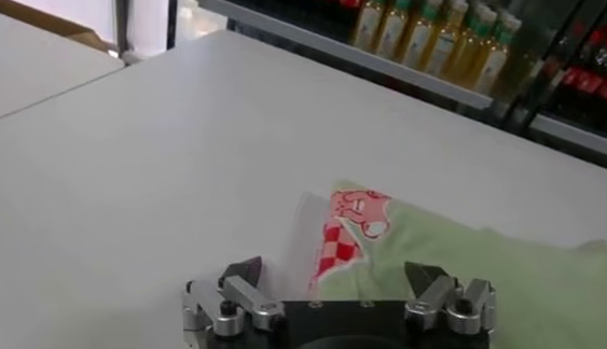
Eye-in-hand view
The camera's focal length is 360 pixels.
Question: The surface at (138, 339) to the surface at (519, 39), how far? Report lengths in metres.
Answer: 1.091 metres.

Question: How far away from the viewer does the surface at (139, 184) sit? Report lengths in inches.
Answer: 10.6 inches.

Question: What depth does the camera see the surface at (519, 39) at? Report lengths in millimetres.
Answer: 931 millimetres.

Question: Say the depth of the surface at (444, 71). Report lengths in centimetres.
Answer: 99.2 centimetres.

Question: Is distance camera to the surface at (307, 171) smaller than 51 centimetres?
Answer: Yes.

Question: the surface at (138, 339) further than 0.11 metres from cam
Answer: Yes.

